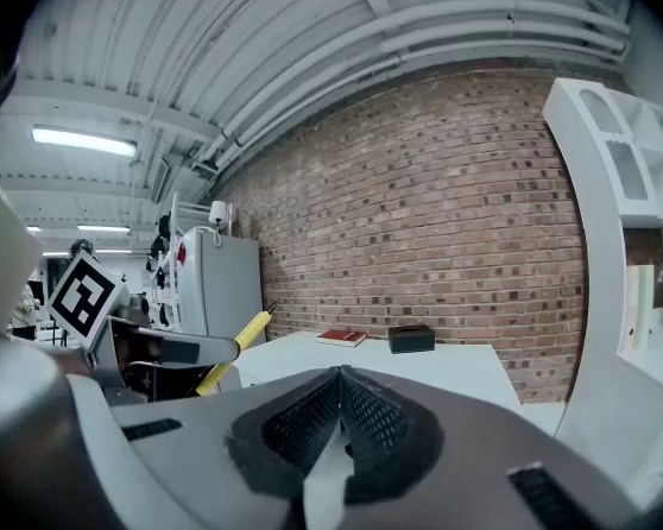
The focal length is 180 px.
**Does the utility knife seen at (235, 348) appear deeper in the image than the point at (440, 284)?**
No

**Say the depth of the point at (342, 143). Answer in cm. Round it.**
About 113 centimeters

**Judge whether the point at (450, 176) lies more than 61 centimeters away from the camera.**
Yes

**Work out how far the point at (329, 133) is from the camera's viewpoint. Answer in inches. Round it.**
About 47 inches

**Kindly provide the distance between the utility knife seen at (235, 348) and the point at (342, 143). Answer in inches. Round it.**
About 53 inches

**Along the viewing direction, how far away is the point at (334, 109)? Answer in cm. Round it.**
About 118 centimeters

